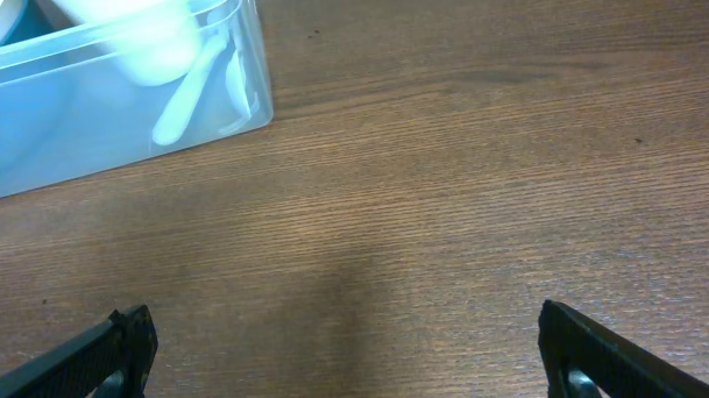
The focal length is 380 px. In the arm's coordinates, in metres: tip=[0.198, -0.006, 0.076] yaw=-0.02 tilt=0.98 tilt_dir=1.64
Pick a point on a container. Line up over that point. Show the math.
Container: at (69, 119)
Spot straight below the gripper: (362, 365)
Gap right in the image ≈ -0.148 m
Gap up in the image ≈ 0.114 m
Image right, in the arm's axes = (cos(yaw), sin(yaw)) = (cos(-0.02), sin(-0.02)) = (1.000, -0.020)
Image up, in the arm's axes = (-sin(yaw), cos(yaw)) = (0.020, 1.000)
Move = gap right × image right + gap up × image up = -0.148 × (1.000, -0.020) + 0.114 × (0.020, 1.000) = (-0.146, 0.117) m
Target = tip + move = (0.198, -0.006) + (-0.146, 0.117) = (0.052, 0.111) m
Length of the move = √((-0.146)² + 0.117²) = 0.187 m
Lined up before the move (within 0.02 m)? 0.187 ≥ 0.02, so no
